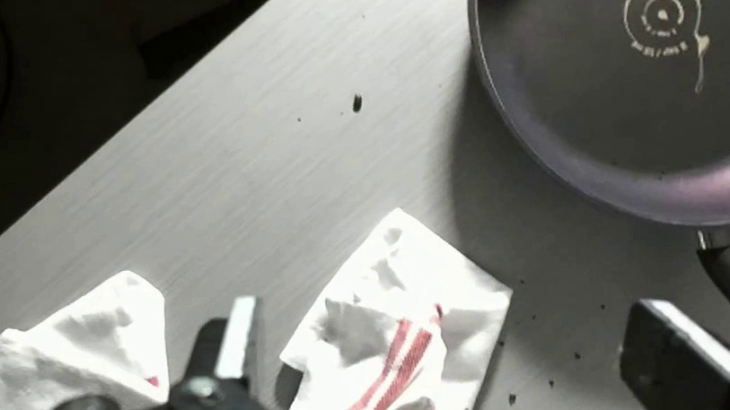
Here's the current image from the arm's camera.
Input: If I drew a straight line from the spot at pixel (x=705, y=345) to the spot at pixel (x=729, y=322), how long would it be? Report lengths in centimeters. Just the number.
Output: 42.9
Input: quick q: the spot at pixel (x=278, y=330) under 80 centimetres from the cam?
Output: Yes
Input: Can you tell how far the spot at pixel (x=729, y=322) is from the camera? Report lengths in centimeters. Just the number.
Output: 51.2
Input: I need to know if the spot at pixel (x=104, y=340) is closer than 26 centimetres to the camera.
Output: No
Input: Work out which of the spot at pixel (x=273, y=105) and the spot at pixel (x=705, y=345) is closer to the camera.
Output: spot at pixel (x=705, y=345)
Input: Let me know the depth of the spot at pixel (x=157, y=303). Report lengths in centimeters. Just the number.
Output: 46.6
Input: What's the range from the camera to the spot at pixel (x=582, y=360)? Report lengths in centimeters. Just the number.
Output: 50.4
